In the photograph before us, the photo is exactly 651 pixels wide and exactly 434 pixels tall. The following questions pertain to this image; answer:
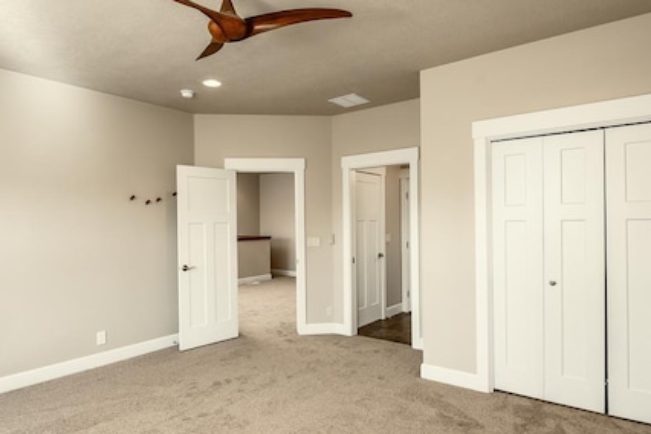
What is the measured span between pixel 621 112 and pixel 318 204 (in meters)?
3.14

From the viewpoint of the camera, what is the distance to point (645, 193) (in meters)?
2.92

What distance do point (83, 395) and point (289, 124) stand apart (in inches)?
141

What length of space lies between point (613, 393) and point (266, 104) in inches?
157

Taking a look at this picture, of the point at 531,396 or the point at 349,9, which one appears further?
the point at 531,396

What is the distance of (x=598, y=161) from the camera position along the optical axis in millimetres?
3072

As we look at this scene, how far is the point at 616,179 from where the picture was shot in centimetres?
301

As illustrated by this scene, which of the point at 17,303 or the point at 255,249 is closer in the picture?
the point at 17,303

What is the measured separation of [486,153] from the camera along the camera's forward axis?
3439 millimetres

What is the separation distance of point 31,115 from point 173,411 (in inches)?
112

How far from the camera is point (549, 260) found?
324 centimetres

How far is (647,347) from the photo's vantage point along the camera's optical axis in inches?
114

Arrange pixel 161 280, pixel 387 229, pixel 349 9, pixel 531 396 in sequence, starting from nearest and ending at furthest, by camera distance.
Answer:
pixel 349 9 → pixel 531 396 → pixel 161 280 → pixel 387 229

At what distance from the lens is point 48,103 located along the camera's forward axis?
3.66 metres

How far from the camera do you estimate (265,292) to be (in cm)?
824

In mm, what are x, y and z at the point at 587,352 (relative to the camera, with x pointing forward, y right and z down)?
(3085, 1878, 980)

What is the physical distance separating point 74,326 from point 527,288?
13.2 ft

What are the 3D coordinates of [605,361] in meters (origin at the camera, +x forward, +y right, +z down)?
(3.03, 1.97, 1.03)

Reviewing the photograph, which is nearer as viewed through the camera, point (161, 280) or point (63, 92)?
point (63, 92)

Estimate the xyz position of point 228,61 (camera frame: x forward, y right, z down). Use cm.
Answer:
(338, -81, -127)

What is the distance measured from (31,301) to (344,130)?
378 cm

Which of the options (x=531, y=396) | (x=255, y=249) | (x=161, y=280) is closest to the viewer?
(x=531, y=396)

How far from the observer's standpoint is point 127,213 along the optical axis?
4.26m
